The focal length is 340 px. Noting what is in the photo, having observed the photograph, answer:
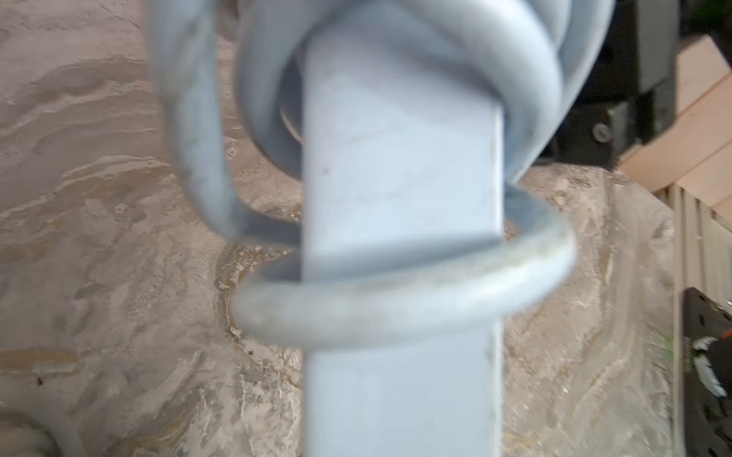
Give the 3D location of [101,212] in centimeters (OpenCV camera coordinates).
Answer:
(-18.6, -1.1, 25.6)

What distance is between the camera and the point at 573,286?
345 mm

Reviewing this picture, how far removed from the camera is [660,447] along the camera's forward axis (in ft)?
0.925

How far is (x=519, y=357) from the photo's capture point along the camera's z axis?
0.287 meters

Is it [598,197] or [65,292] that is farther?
[598,197]

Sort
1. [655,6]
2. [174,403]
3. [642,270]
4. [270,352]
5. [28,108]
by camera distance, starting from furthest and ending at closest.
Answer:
[642,270], [28,108], [270,352], [174,403], [655,6]

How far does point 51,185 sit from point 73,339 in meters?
0.110

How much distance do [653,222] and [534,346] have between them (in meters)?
0.316

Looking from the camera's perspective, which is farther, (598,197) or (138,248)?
(598,197)

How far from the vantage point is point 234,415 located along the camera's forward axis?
8.54 inches

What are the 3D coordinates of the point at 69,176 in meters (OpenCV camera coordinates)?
(-0.213, -0.036, 0.263)

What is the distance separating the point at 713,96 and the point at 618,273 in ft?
0.990

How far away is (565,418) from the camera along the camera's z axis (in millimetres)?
271

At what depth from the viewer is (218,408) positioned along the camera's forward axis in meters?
0.216

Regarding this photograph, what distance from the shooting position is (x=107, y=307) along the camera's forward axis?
22.8 cm

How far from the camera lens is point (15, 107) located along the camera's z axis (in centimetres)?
27.9

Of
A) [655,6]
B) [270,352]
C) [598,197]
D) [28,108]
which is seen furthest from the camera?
[598,197]

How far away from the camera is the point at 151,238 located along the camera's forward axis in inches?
10.09

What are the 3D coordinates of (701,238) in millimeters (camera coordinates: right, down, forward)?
(498, 13, 463)

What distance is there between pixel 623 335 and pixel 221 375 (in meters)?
0.373

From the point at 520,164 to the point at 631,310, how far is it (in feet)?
1.315

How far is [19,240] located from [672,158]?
0.769 meters

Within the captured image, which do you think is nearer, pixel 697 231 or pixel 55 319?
pixel 55 319
